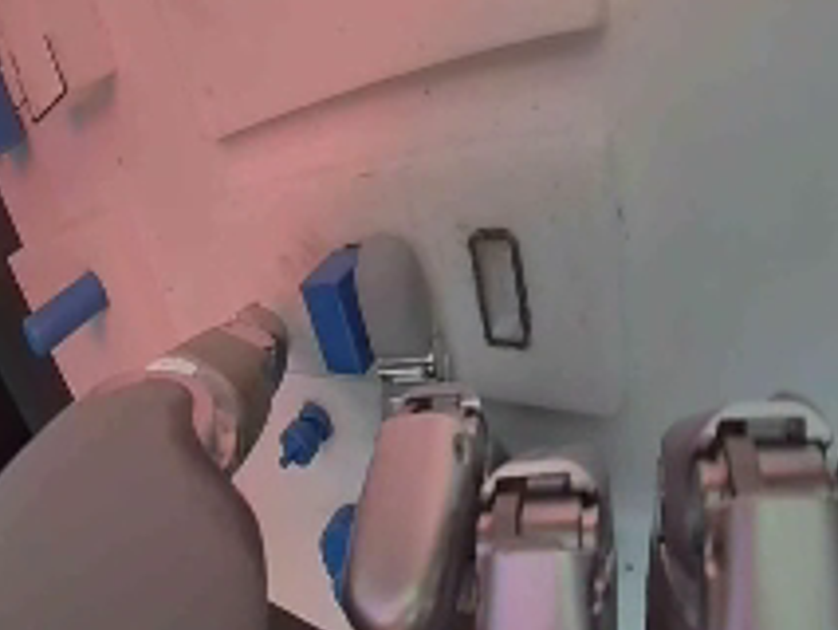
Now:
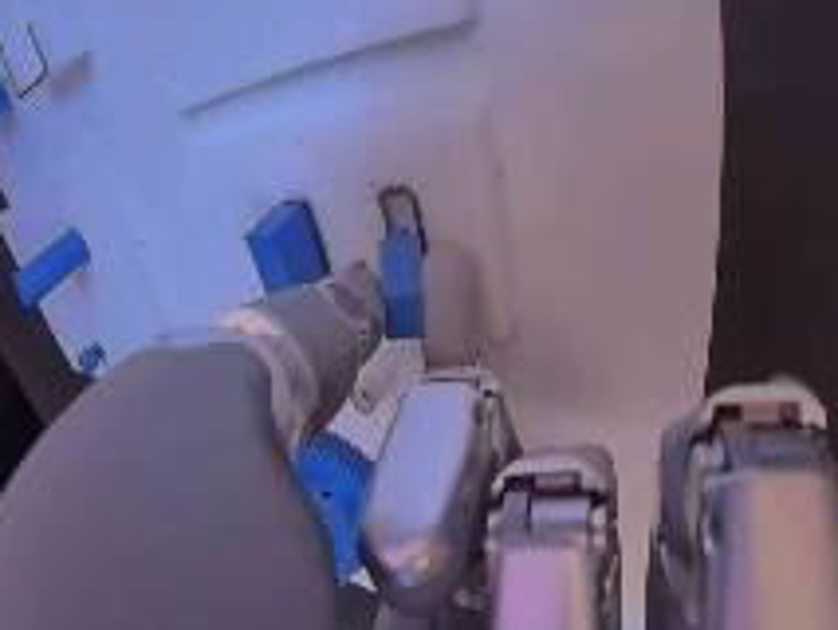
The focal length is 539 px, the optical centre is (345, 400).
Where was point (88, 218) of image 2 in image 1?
[108, 260]
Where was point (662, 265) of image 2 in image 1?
[802, 330]
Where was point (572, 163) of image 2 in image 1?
[707, 207]
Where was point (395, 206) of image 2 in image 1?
[489, 253]
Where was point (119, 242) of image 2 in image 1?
[143, 288]
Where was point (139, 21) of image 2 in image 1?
[176, 30]
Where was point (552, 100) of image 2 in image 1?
[689, 130]
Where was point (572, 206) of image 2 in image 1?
[704, 259]
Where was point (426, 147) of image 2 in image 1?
[532, 183]
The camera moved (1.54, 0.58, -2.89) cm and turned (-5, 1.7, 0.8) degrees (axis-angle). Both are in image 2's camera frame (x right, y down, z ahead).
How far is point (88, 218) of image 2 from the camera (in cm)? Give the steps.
Same point in image 1: (108, 260)
Lens distortion: too large to triangulate
Depth by eye ≈ 24.4 cm
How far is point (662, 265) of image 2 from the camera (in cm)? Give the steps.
Same point in image 1: (802, 330)
Lens distortion: too large to triangulate
Depth by eye ≈ 12.1 cm
